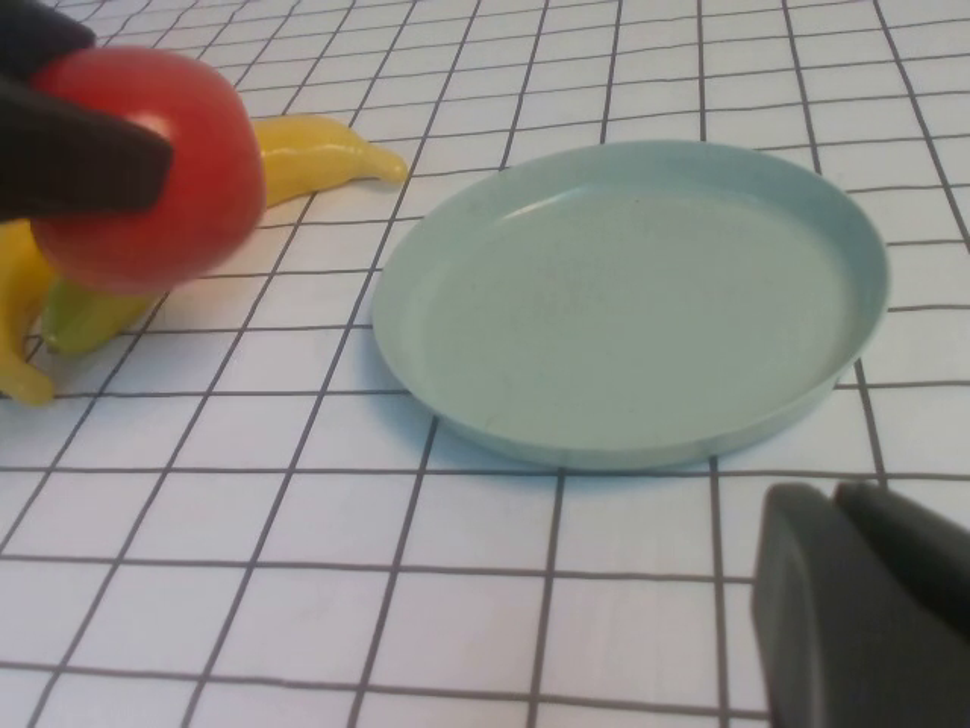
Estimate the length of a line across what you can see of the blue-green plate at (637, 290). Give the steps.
True size: about 19.2 cm
Edges: (373, 305), (885, 305)
Size in the image = 885 - 373 = 512 px
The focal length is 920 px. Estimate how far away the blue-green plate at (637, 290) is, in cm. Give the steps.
Distance = focal length * true size / size in the image = 920 * 19.2 / 512 = 34.5 cm
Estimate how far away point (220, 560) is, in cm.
30.7
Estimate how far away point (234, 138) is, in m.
0.30
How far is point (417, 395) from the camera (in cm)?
32.7
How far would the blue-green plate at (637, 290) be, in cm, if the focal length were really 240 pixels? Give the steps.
Distance = focal length * true size / size in the image = 240 * 19.2 / 512 = 9.0 cm
